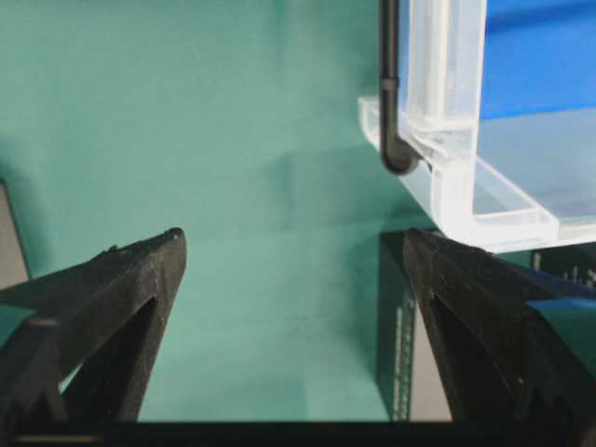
| pixel (150, 205) depth (from camera) | 40.2 cm |
| camera depth of pixel (354, 347) | 47.6 cm |
| depth reading for pixel (187, 175) | 39.7 cm |
| pixel (578, 87) depth value | 38.9 cm |
| pixel (454, 74) observed depth | 23.0 cm |
| camera range to pixel (424, 183) | 29.0 cm |
| range to pixel (551, 364) | 8.8 cm |
| pixel (187, 175) to pixel (551, 364) dist | 33.1 cm |
